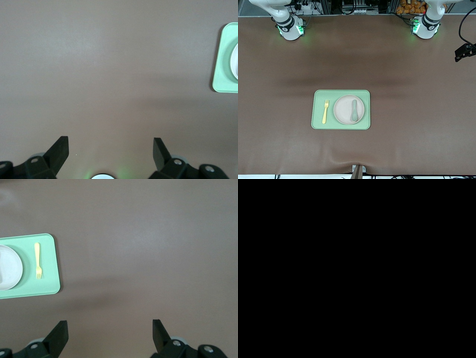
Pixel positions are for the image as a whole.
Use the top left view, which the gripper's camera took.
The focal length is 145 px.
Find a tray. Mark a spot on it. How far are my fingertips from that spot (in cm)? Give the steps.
Where the fingertips would meet: at (110, 145), depth ≈ 16.4 cm
Tray: at (223, 80), depth ≈ 58.1 cm
Forward = object depth - fingertip depth = 58.1 - 16.4 = 41.7 cm
Right of the fingertips ≈ 43.2 cm
Down from the fingertips ≈ -10.6 cm
Straight-line distance = sqrt(forward^2 + right^2 + down^2) = sqrt(41.7^2 + 43.2^2 + (-10.6)^2) = 61.0 cm
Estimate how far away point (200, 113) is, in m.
0.615
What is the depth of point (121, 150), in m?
0.656
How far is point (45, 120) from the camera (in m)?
0.633
